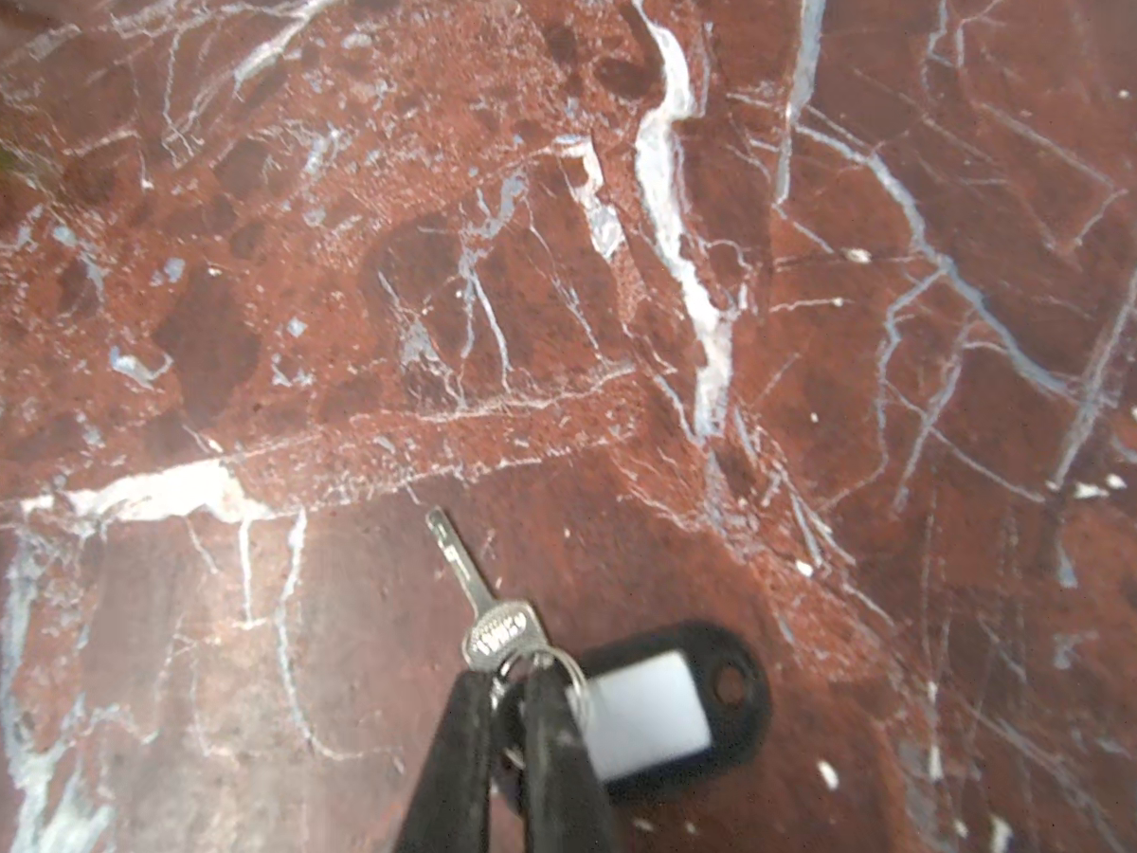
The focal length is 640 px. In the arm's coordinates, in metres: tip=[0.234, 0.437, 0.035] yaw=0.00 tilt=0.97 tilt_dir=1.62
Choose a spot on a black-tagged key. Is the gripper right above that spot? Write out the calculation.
Black-tagged key: pixel (504, 634)
Going straight down, the gripper lands at: (502, 702)
Offset right in the picture ≈ 0.001 m
Offset up in the picture ≈ 0.011 m
Picture right, in the arm's axes = (cos(yaw), sin(yaw)) = (cos(0.00), sin(0.00)) = (1.000, 0.000)
Picture up, in the arm's axes = (-sin(yaw), cos(yaw)) = (0.000, 1.000)
Move = offset right × picture right + offset up × picture up = 0.001 × (1.000, 0.000) + 0.011 × (0.000, 1.000) = (0.001, 0.011) m
Target = tip + move = (0.234, 0.437) + (0.001, 0.011) = (0.235, 0.448) m
Distance to move = √(0.001² + 0.011²) = 0.011 m
Lined up (within 0.02 m)? 0.011 < 0.02, so yes
